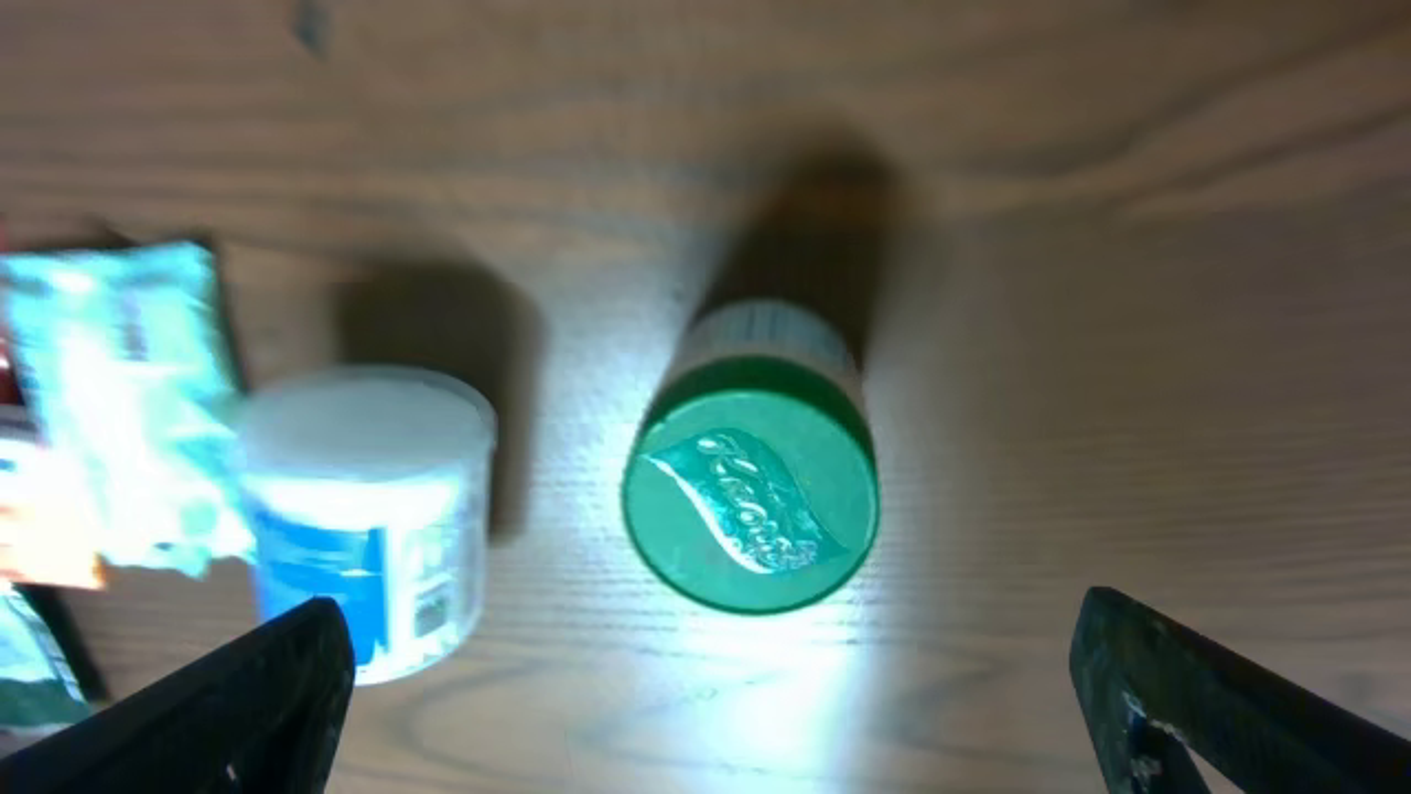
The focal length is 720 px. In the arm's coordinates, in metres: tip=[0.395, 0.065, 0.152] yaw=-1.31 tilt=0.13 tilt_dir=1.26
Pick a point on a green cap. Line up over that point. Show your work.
Green cap: pixel (752, 466)
Spot straight below the gripper: (737, 431)
Gap right in the image ≈ 0.004 m
Gap up in the image ≈ -0.008 m
Image right, in the arm's axes = (cos(yaw), sin(yaw)) = (cos(-1.31), sin(-1.31)) = (0.258, -0.966)
Image up, in the arm's axes = (-sin(yaw), cos(yaw)) = (0.966, 0.258)
Move = gap right × image right + gap up × image up = 0.004 × (0.258, -0.966) + (-0.008) × (0.966, 0.258) = (-0.007, -0.006) m
Target = tip + move = (0.395, 0.065) + (-0.007, -0.006) = (0.388, 0.059) m
Distance to move = √((-0.007)² + (-0.006)²) = 0.009 m
Lined up already (within 0.02 m)? 0.009 < 0.02, so yes
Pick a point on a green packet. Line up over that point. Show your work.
Green packet: pixel (128, 389)
Spot straight below the gripper: (737, 431)
Gap right in the image ≈ -0.231 m
Gap up in the image ≈ -0.025 m, ignoring height (the point only appears above the landing spot because of the viewpoint)
Image right, in the arm's axes = (cos(yaw), sin(yaw)) = (cos(-1.31), sin(-1.31)) = (0.258, -0.966)
Image up, in the arm's axes = (-sin(yaw), cos(yaw)) = (0.966, 0.258)
Move = gap right × image right + gap up × image up = -0.231 × (0.258, -0.966) + (-0.025) × (0.966, 0.258) = (-0.084, 0.217) m
Target = tip + move = (0.395, 0.065) + (-0.084, 0.217) = (0.311, 0.282) m
Distance to move = √((-0.084)² + 0.217²) = 0.233 m
Lined up already (within 0.02 m)? 0.233 ≥ 0.02, so no
